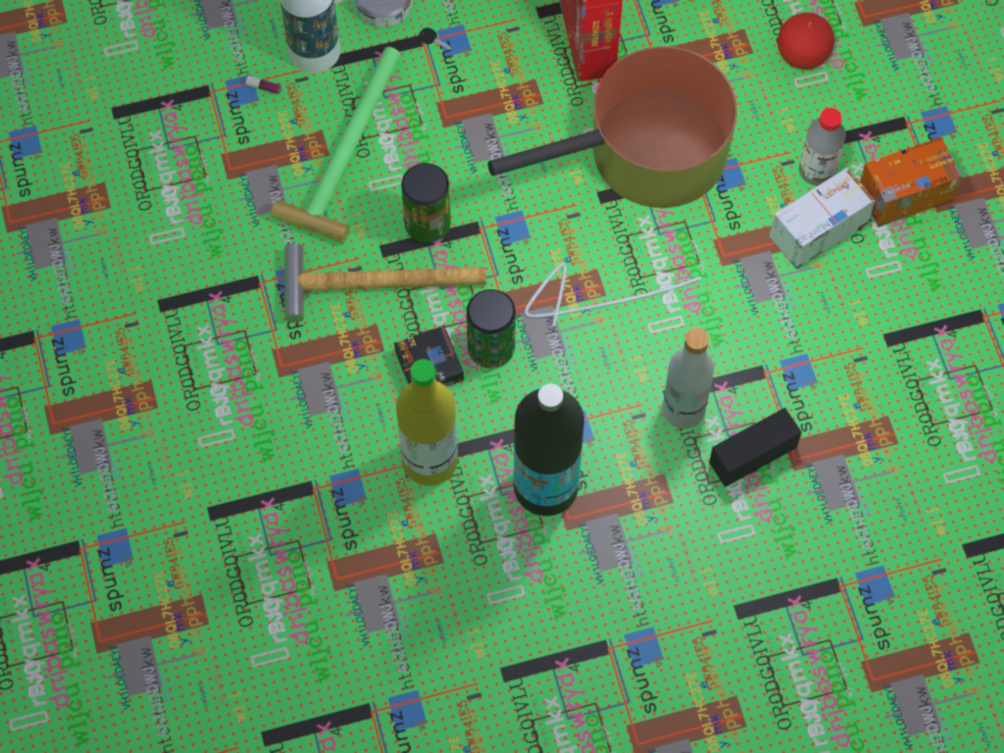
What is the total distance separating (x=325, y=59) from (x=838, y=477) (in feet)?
3.131

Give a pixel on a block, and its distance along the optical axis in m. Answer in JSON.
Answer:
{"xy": [755, 447], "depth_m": 3.062}

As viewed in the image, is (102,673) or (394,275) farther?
(394,275)

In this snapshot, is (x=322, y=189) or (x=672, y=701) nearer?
(x=672, y=701)

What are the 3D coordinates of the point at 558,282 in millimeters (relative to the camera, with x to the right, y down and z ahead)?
(79, -131, 3223)

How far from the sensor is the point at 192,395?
3154 millimetres

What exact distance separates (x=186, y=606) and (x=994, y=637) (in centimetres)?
106.1

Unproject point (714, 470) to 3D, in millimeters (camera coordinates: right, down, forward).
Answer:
(286, 126, 3108)

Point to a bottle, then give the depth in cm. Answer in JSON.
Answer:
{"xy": [426, 427], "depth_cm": 292.4}

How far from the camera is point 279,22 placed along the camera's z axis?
339.2 cm

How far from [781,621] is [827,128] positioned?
2.227ft

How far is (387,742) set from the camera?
2.961 metres

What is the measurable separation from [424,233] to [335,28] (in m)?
0.336

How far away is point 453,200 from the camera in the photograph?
3274 millimetres

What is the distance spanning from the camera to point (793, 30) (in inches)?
130.08

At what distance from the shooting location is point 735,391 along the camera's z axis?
3157mm

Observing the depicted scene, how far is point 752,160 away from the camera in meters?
3.301

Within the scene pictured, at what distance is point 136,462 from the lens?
3.115m
